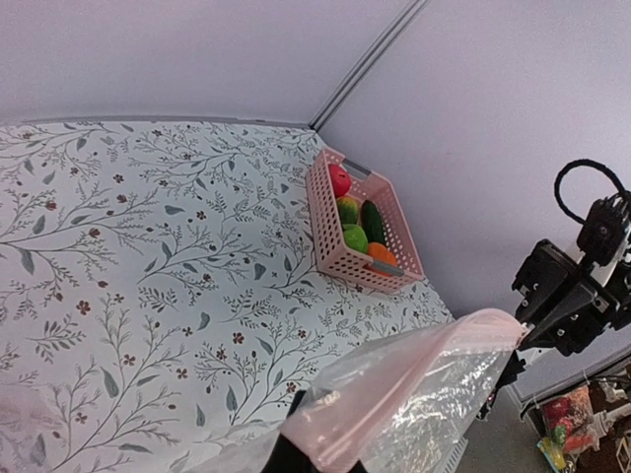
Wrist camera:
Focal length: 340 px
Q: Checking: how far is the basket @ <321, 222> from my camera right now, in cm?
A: 61.6
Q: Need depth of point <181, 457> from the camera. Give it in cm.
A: 27.9
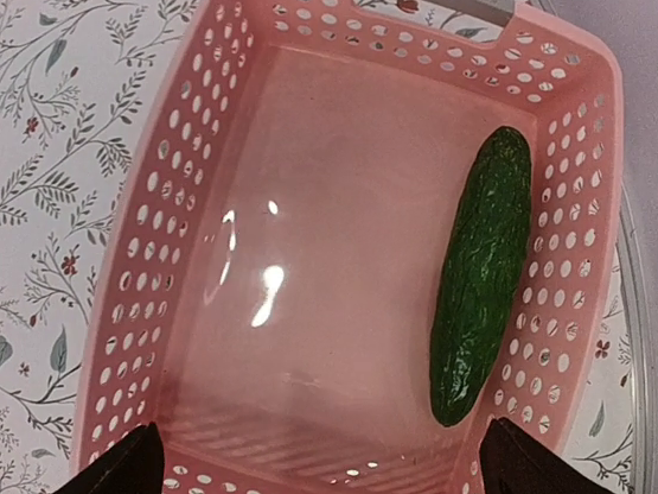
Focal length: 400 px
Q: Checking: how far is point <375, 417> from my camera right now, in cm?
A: 22.1
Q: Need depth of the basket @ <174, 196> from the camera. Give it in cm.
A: 18.6
